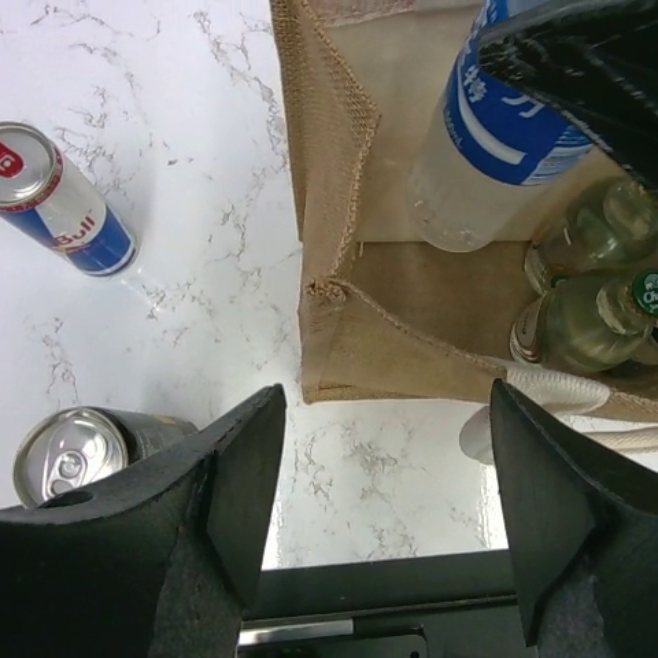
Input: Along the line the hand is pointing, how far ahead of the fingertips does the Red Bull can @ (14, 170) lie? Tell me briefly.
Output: Around 0.178m forward.
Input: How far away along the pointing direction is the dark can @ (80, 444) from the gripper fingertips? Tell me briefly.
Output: 0.042m ahead.
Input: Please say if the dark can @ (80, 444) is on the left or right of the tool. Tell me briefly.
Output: Confirmed: left.
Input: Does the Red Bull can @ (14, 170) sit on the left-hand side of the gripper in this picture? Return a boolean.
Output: True
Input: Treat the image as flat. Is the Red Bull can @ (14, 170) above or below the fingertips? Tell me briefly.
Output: The Red Bull can @ (14, 170) appears above the fingertips in the image.
